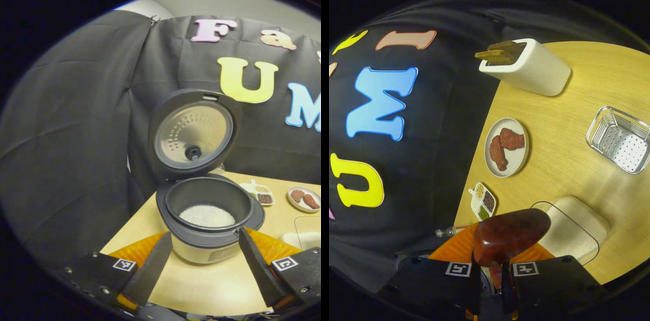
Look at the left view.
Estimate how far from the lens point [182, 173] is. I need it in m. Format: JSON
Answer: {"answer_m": 0.383}
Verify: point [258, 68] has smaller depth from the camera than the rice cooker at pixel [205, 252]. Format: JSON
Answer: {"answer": false}
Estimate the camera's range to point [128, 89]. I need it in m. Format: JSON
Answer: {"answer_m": 0.796}
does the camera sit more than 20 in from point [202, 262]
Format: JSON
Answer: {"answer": false}
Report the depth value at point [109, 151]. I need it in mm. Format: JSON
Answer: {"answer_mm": 789}
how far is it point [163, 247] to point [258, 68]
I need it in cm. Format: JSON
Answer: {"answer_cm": 92.0}
